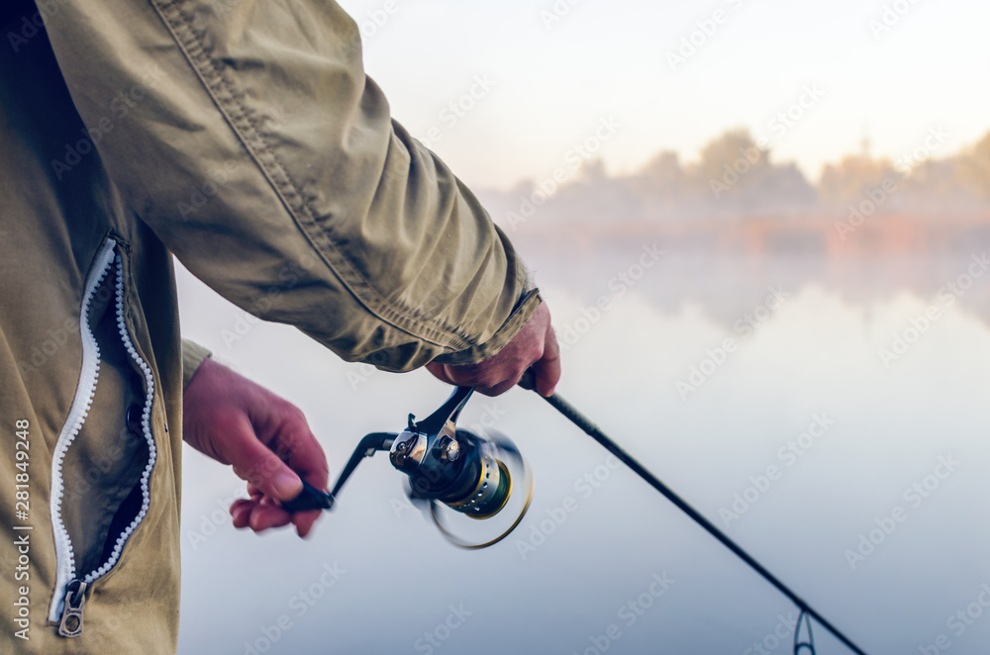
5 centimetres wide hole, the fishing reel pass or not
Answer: No.
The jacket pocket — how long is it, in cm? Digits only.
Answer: 19.3
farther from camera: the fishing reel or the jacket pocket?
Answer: fishing reel
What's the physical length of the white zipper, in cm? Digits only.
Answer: 18.5
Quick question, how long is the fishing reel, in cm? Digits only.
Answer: 15.4
